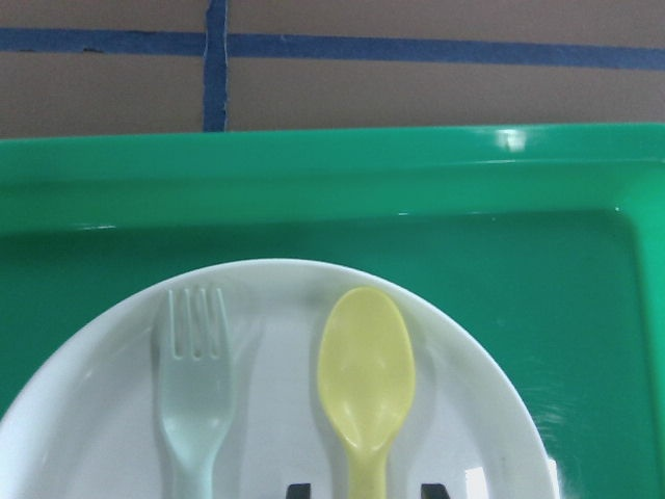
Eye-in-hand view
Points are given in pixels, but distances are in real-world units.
Q1. Distance, point column 558, row 146 to point column 255, row 444?
A1. Approximately 14.9 centimetres.

Q2. Does point column 536, row 308 appear closer to the camera than point column 558, row 146 in this picture?
A2. No.

Q3. Camera-to-point column 580, row 367 range?
A3. Approximately 18.9 centimetres.

